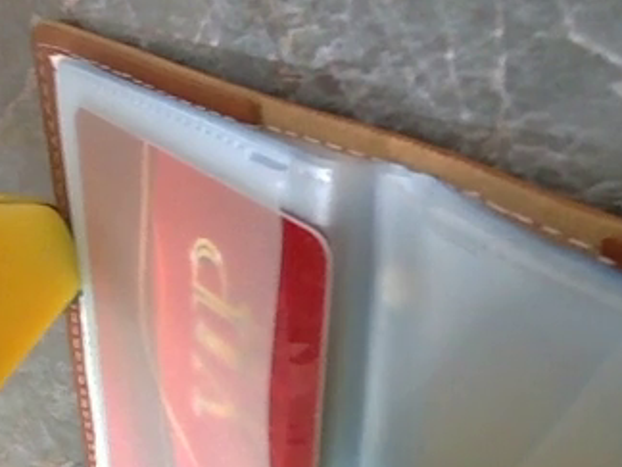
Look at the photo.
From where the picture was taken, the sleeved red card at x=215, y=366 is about 0.104 m away.
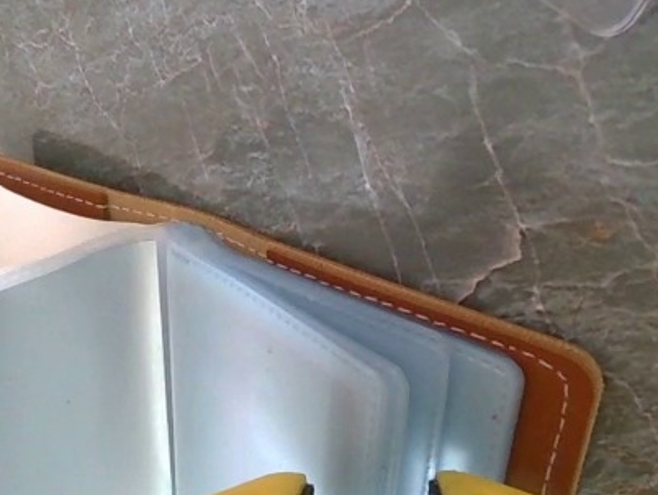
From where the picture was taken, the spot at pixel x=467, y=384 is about 0.089 m away.
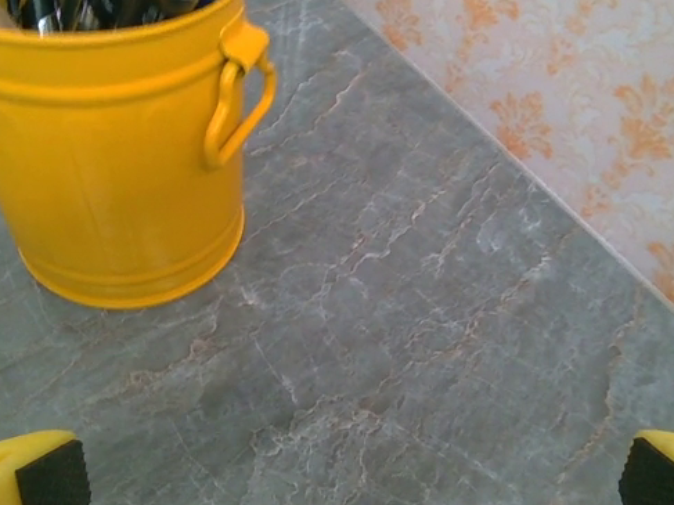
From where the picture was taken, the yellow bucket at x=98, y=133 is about 0.144 m away.
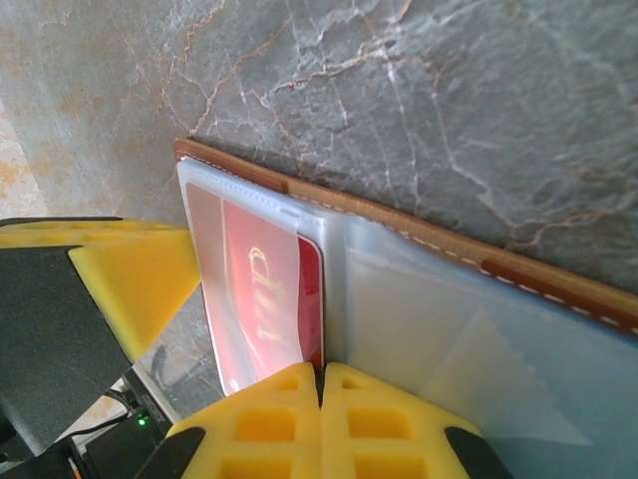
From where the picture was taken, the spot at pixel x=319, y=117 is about 0.074 m away.
